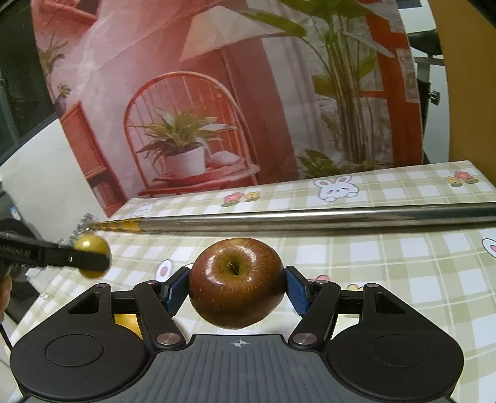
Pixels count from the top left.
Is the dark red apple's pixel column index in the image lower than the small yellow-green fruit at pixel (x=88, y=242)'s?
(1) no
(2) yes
1
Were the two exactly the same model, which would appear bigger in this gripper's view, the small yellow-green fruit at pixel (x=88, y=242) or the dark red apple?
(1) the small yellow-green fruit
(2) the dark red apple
2
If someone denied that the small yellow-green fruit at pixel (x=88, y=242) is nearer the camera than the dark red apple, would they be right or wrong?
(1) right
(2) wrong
1
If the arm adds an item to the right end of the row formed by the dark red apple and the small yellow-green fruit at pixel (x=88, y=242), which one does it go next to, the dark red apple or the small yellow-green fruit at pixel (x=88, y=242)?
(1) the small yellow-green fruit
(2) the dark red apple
2
